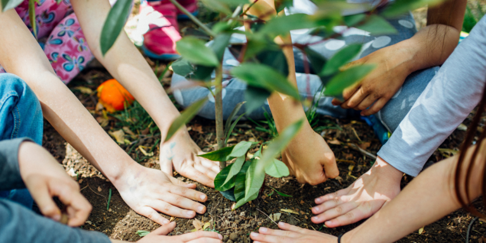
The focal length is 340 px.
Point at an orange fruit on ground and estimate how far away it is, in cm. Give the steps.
Position in the image: (114, 95)
Edges: (98, 87), (129, 105)
Apparent size = sqrt((129 - 98)^2 + (105 - 87)^2) = 36 px
True size ≈ 6.5 cm
Distance from the camera = focal length * true size / apparent size = 340 * 6.5 / 36 = 61.4 cm
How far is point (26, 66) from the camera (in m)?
0.434
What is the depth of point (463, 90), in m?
0.368
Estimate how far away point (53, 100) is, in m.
0.431
